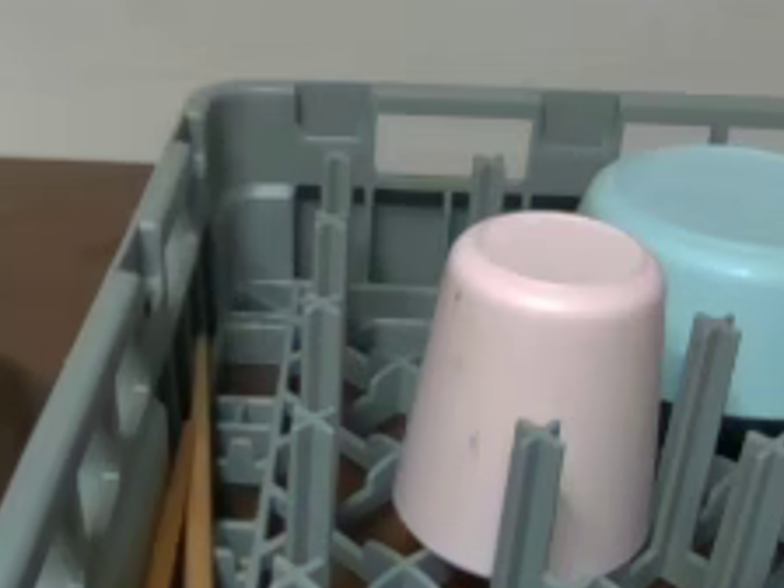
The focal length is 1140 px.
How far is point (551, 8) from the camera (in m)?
0.56
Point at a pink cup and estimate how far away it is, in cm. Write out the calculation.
Position in the image: (547, 337)
Opposite edges: (421, 382), (655, 408)
Size in pixels = √((655 - 421)² + (408 - 382)²) = 235 px
Actual size ≈ 6.2 cm
Distance = focal length · actual size / size in pixels = 1140 · 6.2 / 235 = 30.1 cm
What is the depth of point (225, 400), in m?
0.41
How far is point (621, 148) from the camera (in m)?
0.44
